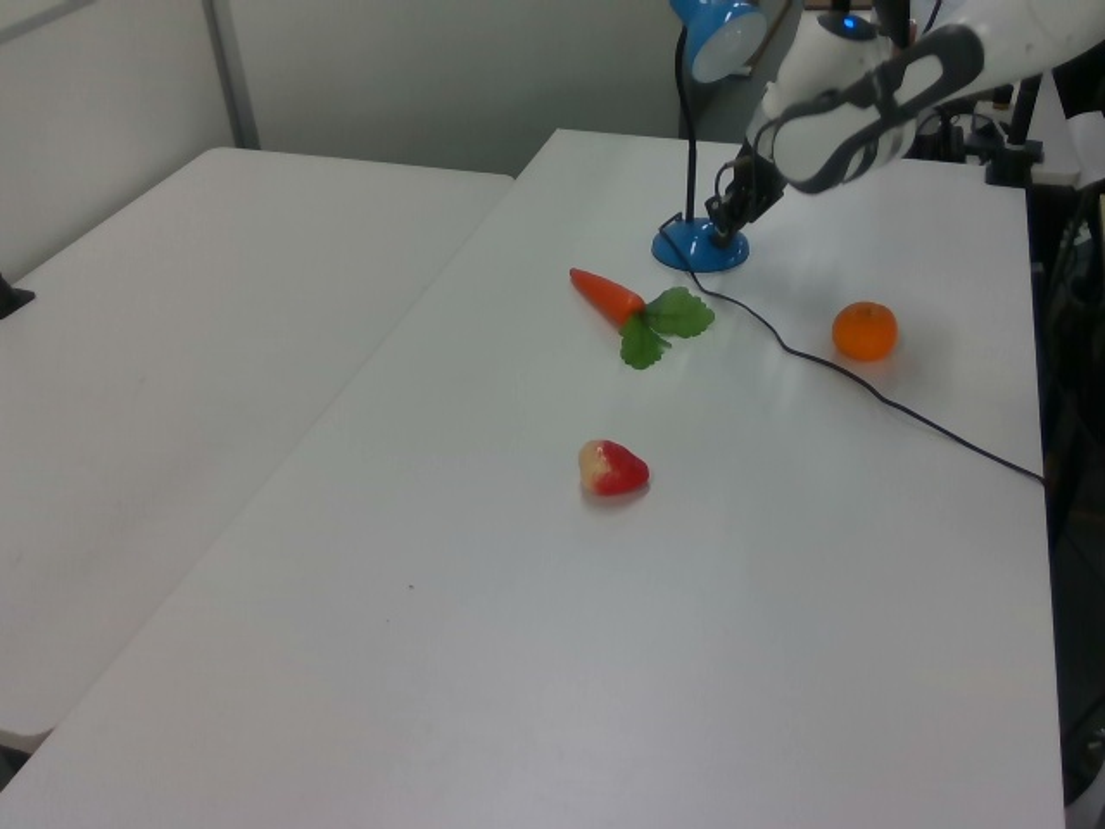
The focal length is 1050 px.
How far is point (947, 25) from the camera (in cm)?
99.0
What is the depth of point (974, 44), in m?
0.972
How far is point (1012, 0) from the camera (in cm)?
95.6
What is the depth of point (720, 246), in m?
1.431
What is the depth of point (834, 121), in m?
1.083
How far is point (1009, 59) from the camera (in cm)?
97.4
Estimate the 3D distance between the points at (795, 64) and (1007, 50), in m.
0.265
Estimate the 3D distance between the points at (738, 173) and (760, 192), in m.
0.037
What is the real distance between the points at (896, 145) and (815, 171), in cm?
11.5
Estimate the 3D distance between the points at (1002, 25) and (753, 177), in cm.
38.1
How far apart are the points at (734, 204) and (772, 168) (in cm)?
7.8
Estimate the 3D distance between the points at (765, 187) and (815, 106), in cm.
21.2
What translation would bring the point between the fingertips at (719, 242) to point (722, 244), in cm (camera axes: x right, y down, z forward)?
0.2, 0.5, -1.6
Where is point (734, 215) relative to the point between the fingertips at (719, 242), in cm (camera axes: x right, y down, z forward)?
1.0, -2.6, -6.4
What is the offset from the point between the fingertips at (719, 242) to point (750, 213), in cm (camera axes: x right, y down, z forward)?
3.1, -2.9, -5.9
